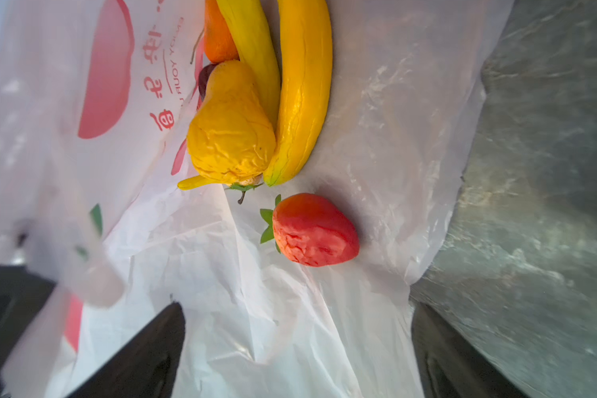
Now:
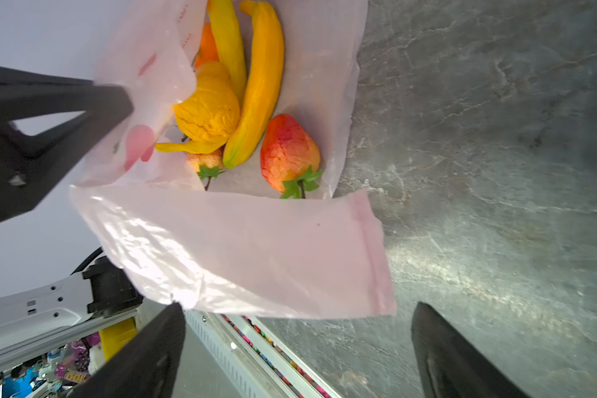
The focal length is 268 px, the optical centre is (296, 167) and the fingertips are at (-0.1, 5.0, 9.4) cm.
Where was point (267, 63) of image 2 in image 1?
[306, 67]
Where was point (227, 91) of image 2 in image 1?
[253, 120]
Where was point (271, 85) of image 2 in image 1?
[316, 99]
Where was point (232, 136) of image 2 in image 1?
[269, 166]
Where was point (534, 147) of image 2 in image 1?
out of view
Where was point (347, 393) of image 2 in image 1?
out of view
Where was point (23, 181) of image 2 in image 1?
out of view
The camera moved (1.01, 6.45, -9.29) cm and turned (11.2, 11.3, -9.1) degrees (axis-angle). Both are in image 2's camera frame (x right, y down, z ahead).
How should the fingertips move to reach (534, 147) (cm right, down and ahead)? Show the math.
Same point in image 1: out of view, so can't triangulate
Estimated depth ~ 14.9 cm
Right of the camera = (x - centre x) * depth / focal length = (534 - 296) * 14.9 / 268 = 13.2 cm
Down from the camera = (y - centre y) * depth / focal length = (147 - 167) * 14.9 / 268 = -1.1 cm
From the fingertips = (right, down, depth) - fingertips = (13.2, -1.1, 14.9) - (-0.1, 5.0, 9.4) = (13.3, -6.1, 5.5) cm
Would the fingertips close on that exact spot? no
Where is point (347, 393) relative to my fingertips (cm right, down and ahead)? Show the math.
Same point in image 1: out of view, so can't triangulate
Estimated depth ~ 25.2 cm
Right of the camera ~ 4.7 cm
Down from the camera ~ 20.0 cm
From the fingertips = (right, down, depth) - fingertips = (4.7, 20.0, 25.2) - (-0.1, 5.0, 9.4) = (4.8, 15.0, 15.8) cm
Would the fingertips close on that exact spot? no
